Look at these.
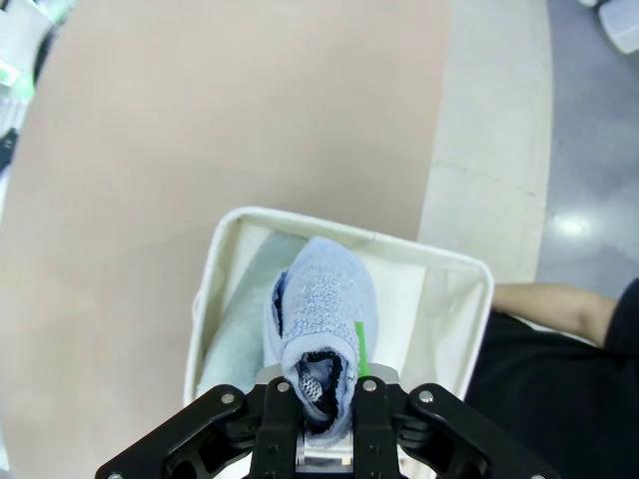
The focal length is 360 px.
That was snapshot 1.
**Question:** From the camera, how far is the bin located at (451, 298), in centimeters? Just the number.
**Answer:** 40.6

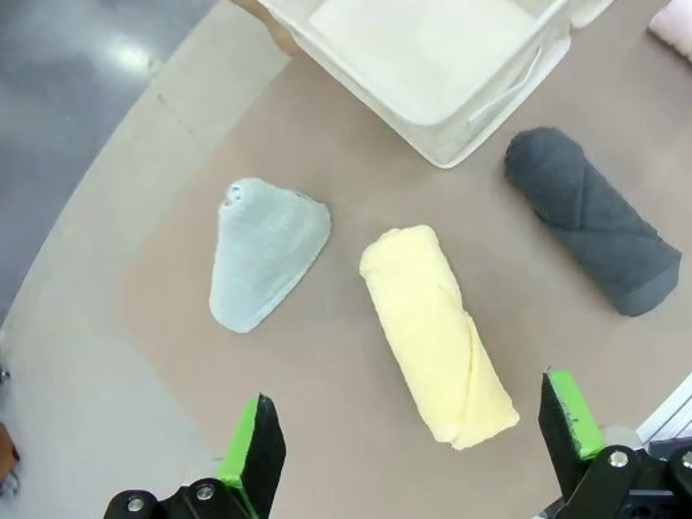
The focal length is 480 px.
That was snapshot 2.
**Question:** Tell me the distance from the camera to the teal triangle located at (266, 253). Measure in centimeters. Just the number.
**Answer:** 43.4

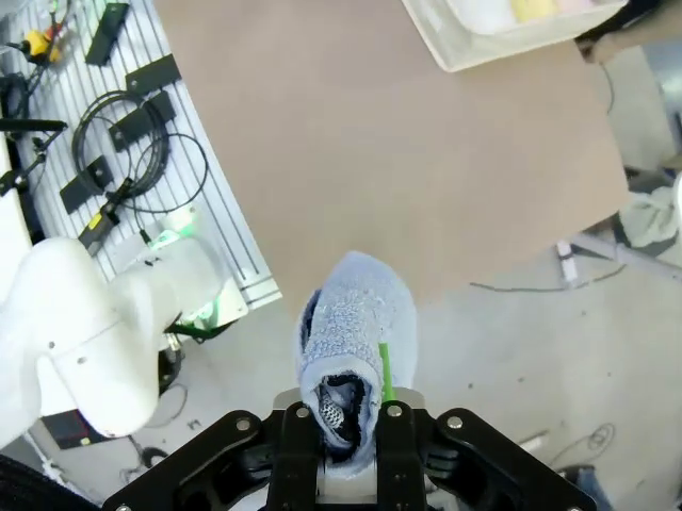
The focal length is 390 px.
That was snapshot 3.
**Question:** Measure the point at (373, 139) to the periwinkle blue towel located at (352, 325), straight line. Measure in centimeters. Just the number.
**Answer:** 44.0

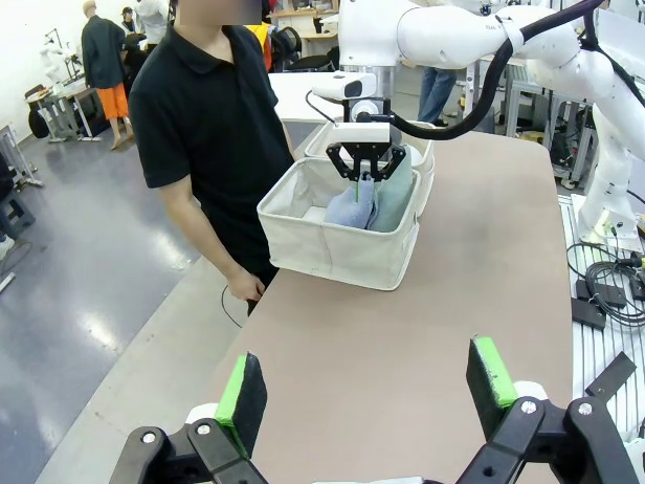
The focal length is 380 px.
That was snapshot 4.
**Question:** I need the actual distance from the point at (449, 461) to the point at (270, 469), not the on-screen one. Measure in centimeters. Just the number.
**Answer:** 26.0

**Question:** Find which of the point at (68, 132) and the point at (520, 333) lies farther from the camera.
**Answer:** point at (68, 132)

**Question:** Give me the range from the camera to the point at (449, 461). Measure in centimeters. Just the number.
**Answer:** 46.0

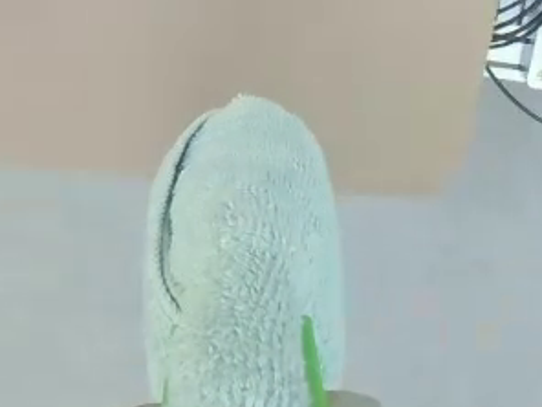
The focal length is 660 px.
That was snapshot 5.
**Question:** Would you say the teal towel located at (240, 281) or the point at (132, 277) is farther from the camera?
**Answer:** point at (132, 277)

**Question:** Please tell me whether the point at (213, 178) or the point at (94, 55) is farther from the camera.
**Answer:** point at (94, 55)

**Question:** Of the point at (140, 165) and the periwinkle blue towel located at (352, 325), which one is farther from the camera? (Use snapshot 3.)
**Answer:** point at (140, 165)

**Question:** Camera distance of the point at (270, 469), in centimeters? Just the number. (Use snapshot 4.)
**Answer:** 48.2

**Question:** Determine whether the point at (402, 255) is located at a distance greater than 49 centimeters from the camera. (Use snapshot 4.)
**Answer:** yes

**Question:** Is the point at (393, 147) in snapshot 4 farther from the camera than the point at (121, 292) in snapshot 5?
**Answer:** no

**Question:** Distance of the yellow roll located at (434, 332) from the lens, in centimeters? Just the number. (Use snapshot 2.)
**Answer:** 44.7

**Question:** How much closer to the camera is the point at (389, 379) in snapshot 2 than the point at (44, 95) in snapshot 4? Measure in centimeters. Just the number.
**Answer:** 305.1

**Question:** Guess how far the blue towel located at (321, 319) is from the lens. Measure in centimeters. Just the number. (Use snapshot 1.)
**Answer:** 11.8

